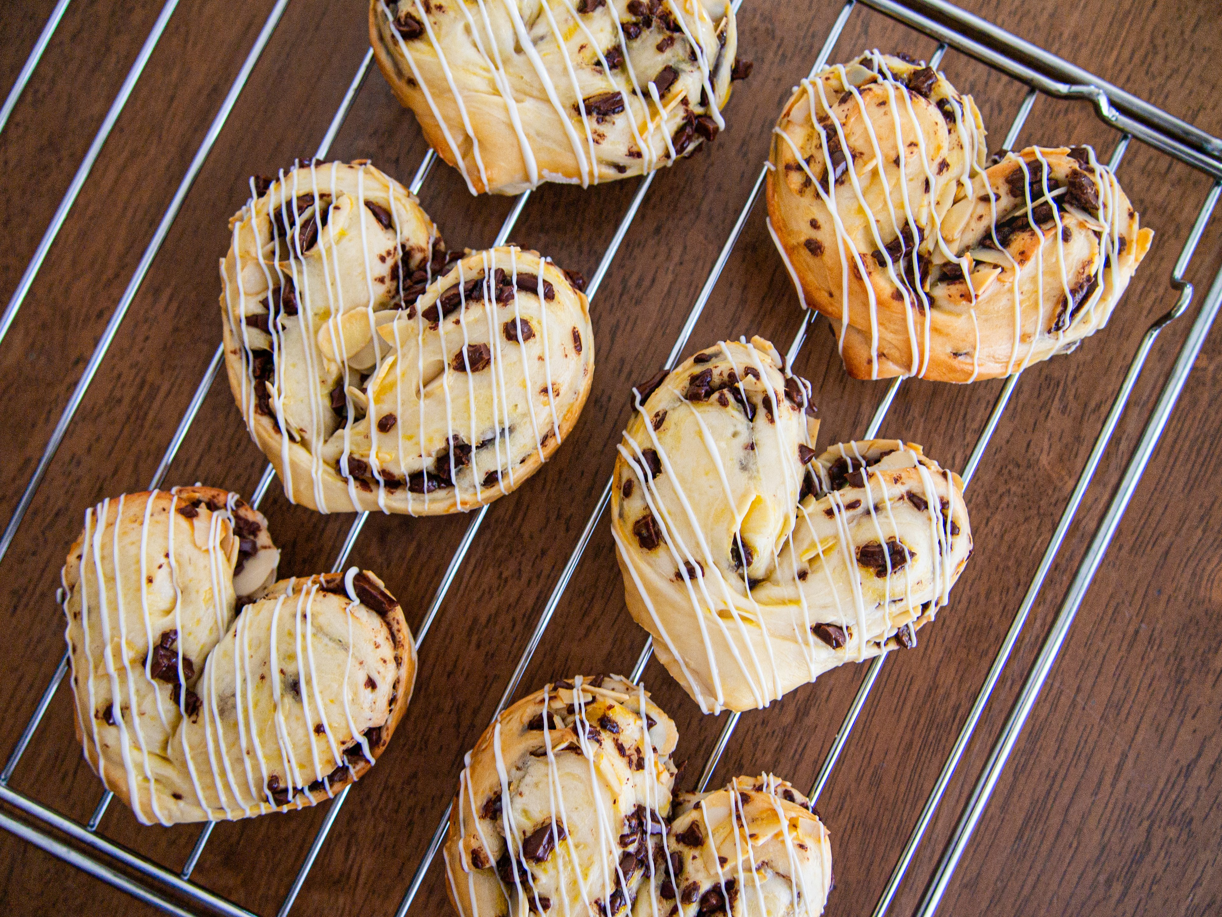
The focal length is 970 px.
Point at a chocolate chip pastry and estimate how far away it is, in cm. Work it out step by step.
Location: (940, 229)
Edge pixels: (775, 141), (1108, 313)
Apparent size = sqrt((1108 - 775)^2 + (313 - 141)^2) = 375 px
Real size: about 9.8 cm
Distance from the camera = focal length * real size / apparent size = 970 * 9.8 / 375 = 25.3 cm
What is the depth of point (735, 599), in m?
0.240
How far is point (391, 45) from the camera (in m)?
0.252
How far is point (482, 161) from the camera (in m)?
0.258
